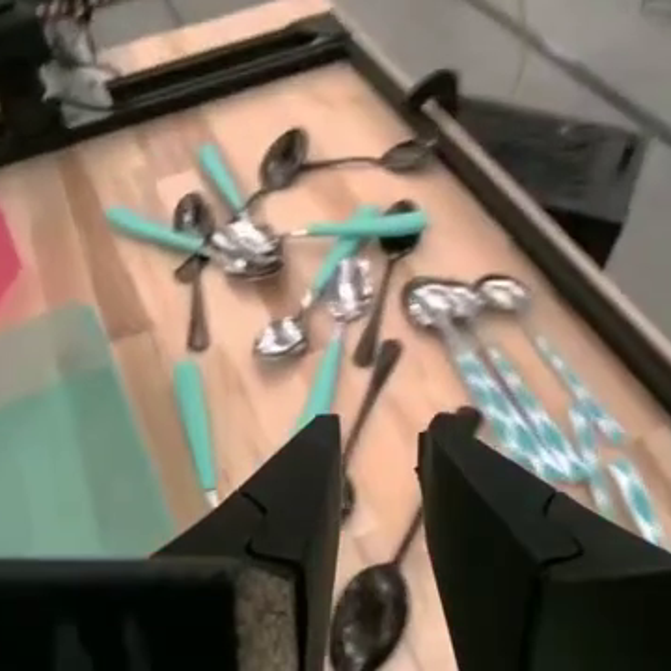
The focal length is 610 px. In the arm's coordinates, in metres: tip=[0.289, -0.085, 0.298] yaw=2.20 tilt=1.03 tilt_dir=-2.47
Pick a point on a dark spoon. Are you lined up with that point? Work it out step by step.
Dark spoon: at (396, 245)
Spot straight below the gripper: below the image
Error right in the image ≈ 0.031 m
Error up in the image ≈ 0.348 m
Image right, in the arm's axes = (cos(yaw), sin(yaw)) = (cos(2.20), sin(2.20)) = (-0.589, 0.808)
Image up, in the arm's axes = (-sin(yaw), cos(yaw)) = (-0.808, -0.589)
Move = error right × image right + error up × image up = 0.031 × (-0.589, 0.808) + 0.348 × (-0.808, -0.589) = (-0.299, -0.180) m
Target = tip + move = (0.289, -0.085) + (-0.299, -0.180) = (-0.010, -0.265) m
Length of the move = √((-0.299)² + (-0.180)²) = 0.349 m
Lined up (within 0.02 m)? 0.349 ≥ 0.02, so no
